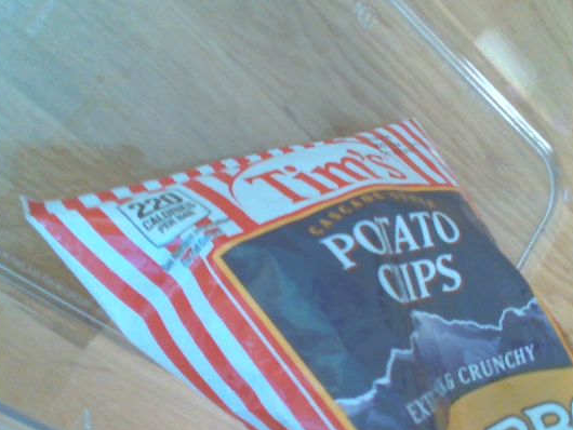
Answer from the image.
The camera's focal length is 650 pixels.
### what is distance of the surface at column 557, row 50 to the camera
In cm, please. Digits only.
27.1

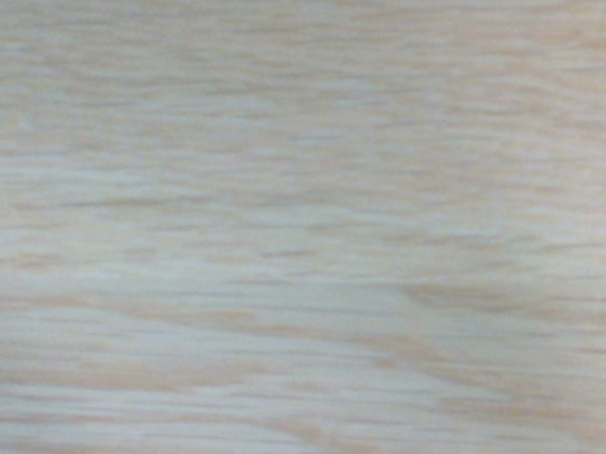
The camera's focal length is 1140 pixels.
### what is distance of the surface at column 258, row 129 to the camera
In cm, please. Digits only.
20.2

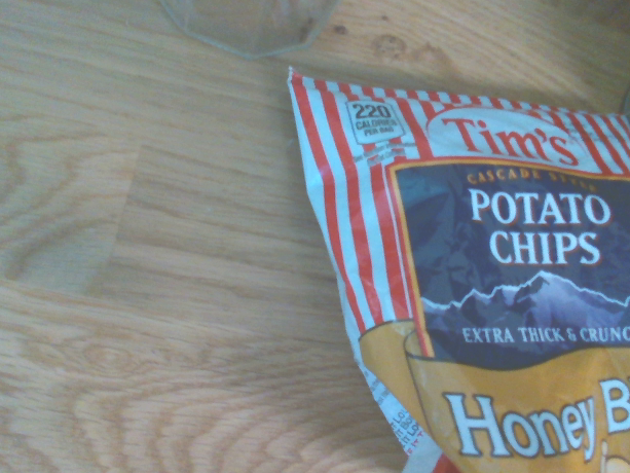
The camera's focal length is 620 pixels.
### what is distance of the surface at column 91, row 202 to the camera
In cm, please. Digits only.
19.5

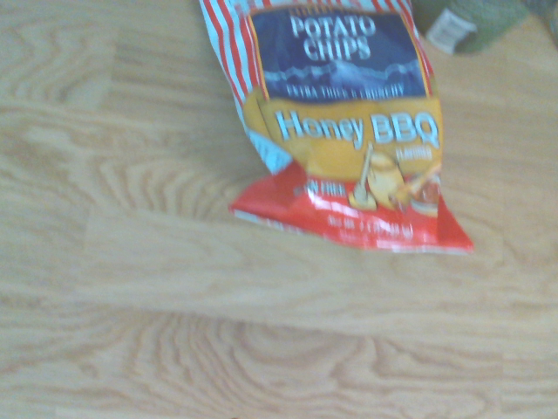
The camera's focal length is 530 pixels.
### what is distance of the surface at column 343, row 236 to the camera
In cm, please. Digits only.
27.4

